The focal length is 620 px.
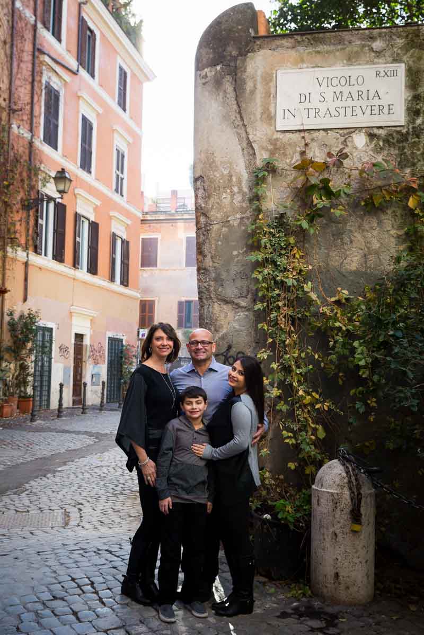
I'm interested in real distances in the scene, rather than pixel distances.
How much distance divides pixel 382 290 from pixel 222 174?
1638mm

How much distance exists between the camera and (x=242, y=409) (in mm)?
3713

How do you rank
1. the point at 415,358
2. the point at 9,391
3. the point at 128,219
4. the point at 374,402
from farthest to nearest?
1. the point at 128,219
2. the point at 9,391
3. the point at 374,402
4. the point at 415,358

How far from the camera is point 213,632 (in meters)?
3.40

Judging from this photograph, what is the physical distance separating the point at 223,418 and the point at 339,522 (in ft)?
3.17

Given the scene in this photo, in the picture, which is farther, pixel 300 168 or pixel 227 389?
pixel 300 168

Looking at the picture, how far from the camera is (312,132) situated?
5016 mm

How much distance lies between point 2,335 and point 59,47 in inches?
338

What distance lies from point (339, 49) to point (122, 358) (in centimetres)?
1764

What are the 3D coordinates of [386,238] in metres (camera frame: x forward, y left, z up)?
(4.88, -1.37, 0.62)

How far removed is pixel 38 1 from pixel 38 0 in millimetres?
79

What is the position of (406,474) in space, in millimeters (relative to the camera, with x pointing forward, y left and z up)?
(4684, -1464, -1181)

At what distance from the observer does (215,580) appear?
420cm

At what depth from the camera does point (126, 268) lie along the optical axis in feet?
73.7

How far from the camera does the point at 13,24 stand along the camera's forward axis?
1584cm

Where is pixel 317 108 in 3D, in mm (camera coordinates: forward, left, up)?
(5008, -850, 1684)

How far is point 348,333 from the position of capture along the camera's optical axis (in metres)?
4.69

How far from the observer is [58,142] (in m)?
17.9

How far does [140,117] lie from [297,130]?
19685mm

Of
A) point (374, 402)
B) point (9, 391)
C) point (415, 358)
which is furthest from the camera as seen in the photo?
point (9, 391)

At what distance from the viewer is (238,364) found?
3.88 meters

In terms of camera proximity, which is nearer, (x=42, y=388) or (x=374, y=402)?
(x=374, y=402)

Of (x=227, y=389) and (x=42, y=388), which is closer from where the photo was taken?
(x=227, y=389)
